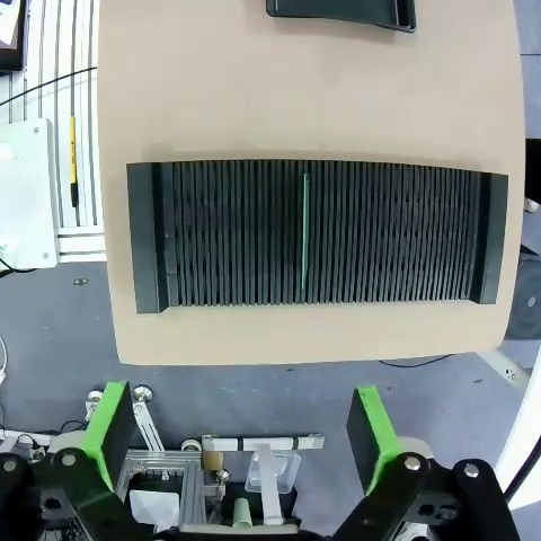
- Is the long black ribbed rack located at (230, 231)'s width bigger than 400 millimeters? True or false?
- False
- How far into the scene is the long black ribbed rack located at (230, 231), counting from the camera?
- About 0.478 meters from the camera.
